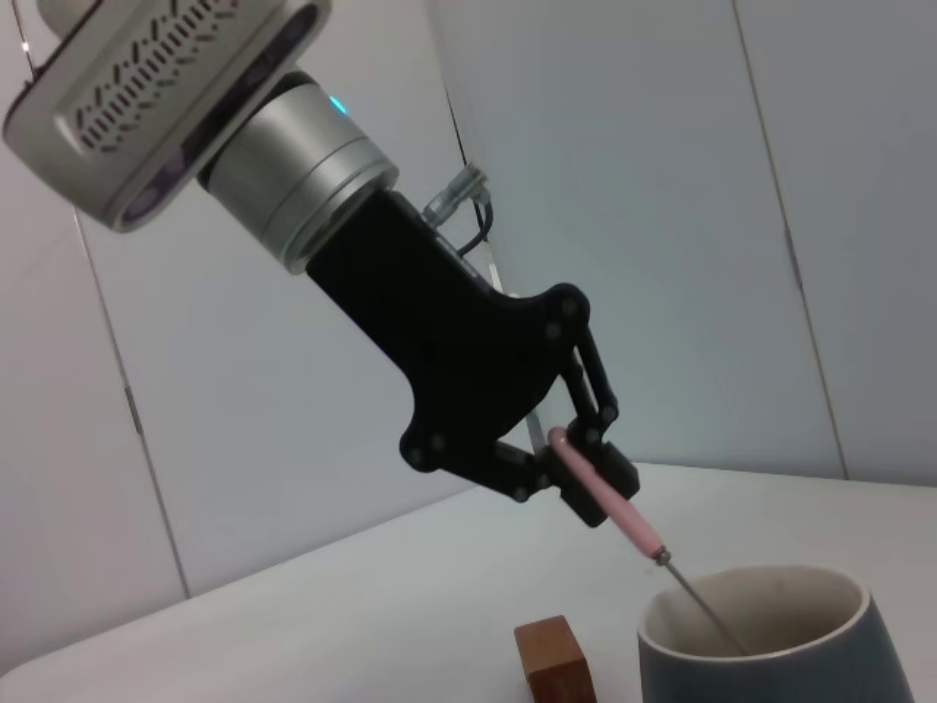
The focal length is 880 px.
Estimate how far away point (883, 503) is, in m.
0.645
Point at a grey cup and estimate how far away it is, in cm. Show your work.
Location: (811, 667)
Edge pixels: (639, 634), (887, 634)
Apparent size = 887 − 639 = 248 px
Real size ≈ 7.4 cm
Depth = focal length × real size ÷ apparent size = 880 × 7.4 ÷ 248 = 26.3 cm
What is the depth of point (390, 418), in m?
0.998
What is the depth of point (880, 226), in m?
0.640
